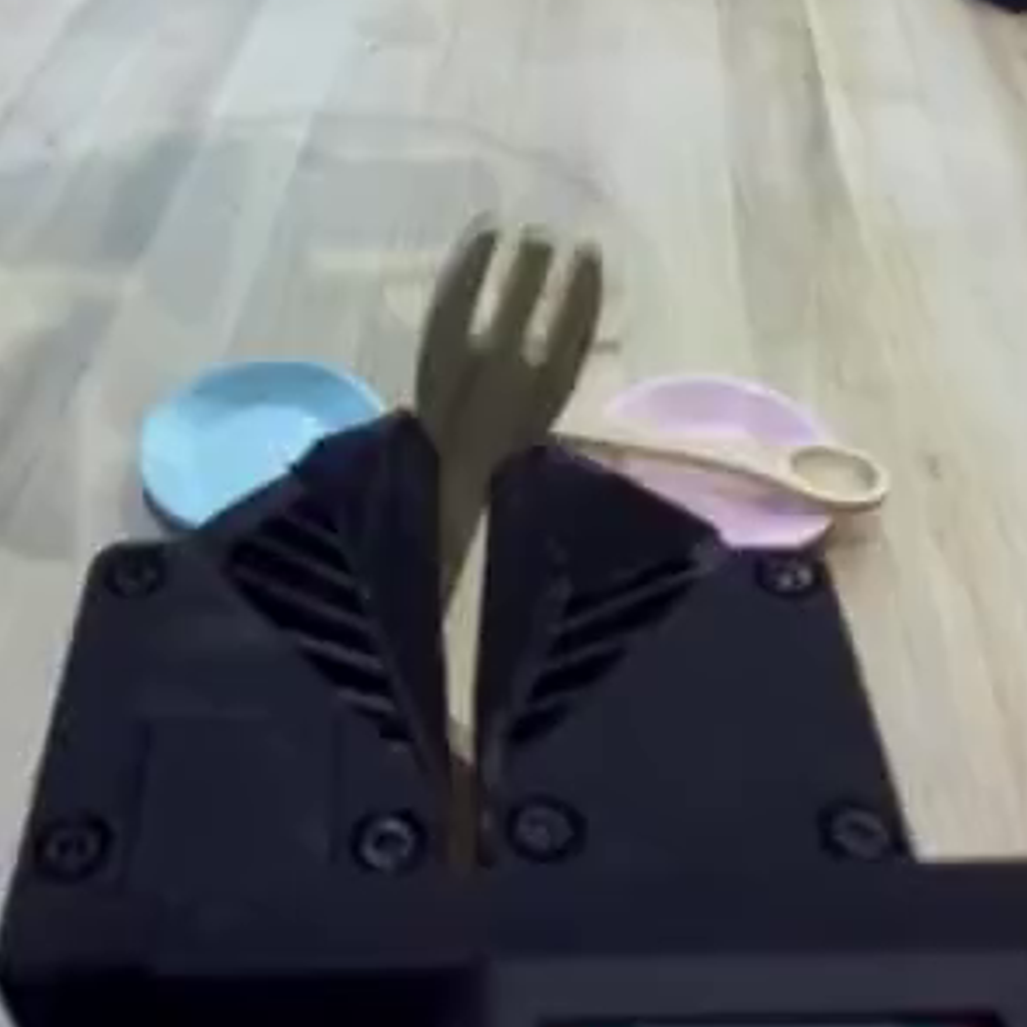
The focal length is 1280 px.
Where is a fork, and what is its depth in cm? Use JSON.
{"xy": [492, 384], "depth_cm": 19.7}
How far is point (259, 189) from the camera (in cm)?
53.8
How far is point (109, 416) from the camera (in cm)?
42.4
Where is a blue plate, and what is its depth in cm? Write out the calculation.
Position in the image: (238, 426)
Edges: (143, 485), (330, 370)
Size in pixels = √((330 - 143)² + (485 - 370)²) = 220 px
True size ≈ 7.4 cm
Depth = focal length · true size / size in pixels = 1280 · 7.4 / 220 = 43.1 cm
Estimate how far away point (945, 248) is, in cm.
50.6
